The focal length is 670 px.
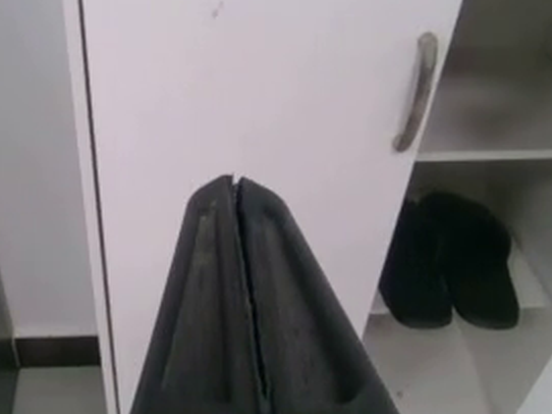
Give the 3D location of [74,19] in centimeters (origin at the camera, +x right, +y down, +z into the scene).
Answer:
(-13.5, -12.5, 43.4)

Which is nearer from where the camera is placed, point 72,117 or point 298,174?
point 298,174

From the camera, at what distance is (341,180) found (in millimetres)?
587

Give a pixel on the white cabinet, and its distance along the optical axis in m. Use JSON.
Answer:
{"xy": [245, 78], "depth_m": 0.501}

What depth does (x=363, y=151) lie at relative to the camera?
22.49 inches

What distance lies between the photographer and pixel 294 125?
21.23 inches

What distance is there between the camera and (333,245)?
25.16 inches

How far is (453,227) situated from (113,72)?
1.923 feet

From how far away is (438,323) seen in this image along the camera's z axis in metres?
0.837

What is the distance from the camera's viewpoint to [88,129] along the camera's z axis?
1.611 feet

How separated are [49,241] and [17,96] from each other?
0.855 feet

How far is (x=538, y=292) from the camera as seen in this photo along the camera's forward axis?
35.51 inches

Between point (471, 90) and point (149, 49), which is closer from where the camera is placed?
point (149, 49)

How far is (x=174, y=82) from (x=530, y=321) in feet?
2.103

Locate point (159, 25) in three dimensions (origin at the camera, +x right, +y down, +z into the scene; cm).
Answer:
(-8.2, -12.5, 45.9)

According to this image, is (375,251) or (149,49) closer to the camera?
(149,49)

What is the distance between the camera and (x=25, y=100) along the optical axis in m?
0.833

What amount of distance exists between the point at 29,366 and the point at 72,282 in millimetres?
223
